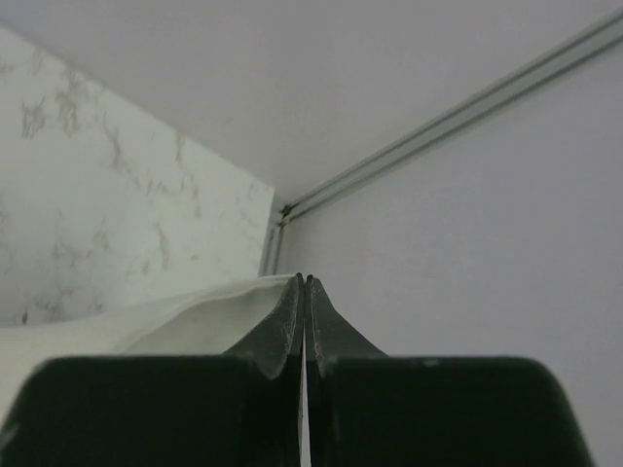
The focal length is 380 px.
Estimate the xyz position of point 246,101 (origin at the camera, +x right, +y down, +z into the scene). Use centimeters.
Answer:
(-9.3, -19.6, 56.0)

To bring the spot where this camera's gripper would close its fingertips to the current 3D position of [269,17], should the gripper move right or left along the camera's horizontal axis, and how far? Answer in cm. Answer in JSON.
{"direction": "left", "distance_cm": 4.6}

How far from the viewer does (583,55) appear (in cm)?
42.7

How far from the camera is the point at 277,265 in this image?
0.713 metres

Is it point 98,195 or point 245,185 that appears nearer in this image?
point 98,195

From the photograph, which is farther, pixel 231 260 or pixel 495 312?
pixel 231 260

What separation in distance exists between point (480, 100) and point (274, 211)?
1.309ft

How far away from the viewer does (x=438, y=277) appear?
0.459 m

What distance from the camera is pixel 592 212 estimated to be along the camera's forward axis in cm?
36.0

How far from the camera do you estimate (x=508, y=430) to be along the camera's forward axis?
3.0 cm

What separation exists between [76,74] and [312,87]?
33.7cm

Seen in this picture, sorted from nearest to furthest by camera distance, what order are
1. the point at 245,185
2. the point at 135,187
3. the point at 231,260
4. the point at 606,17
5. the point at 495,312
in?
1. the point at 495,312
2. the point at 606,17
3. the point at 135,187
4. the point at 231,260
5. the point at 245,185

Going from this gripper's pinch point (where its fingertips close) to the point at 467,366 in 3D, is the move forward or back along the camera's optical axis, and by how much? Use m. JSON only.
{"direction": "back", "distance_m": 0.116}

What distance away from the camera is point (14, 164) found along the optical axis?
1.464 feet

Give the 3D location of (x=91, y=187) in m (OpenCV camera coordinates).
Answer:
(-0.288, -0.062, 0.498)

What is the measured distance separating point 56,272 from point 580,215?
56.8 cm

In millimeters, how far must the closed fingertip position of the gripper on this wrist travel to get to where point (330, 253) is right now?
490

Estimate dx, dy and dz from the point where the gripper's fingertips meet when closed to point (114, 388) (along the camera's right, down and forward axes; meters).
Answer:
(-0.015, -0.007, -0.117)

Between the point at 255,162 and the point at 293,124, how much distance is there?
0.389 feet

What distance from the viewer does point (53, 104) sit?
19.66 inches

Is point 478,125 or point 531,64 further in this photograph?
point 478,125

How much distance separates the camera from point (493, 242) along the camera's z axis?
42.4cm

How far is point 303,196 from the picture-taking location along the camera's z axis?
73.6 centimetres

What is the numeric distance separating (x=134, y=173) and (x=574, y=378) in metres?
0.568

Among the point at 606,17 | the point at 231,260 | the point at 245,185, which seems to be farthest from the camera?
the point at 245,185

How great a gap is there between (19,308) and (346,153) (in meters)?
0.485

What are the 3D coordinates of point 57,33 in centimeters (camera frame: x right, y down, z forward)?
(-33.1, -26.4, 49.5)
